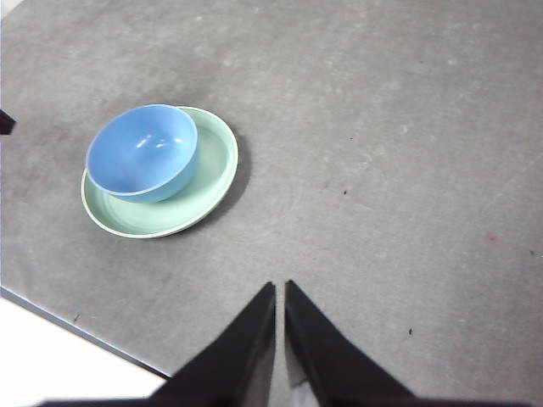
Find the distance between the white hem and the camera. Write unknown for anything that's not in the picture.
unknown
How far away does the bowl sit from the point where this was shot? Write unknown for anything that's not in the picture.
Around 505 mm.
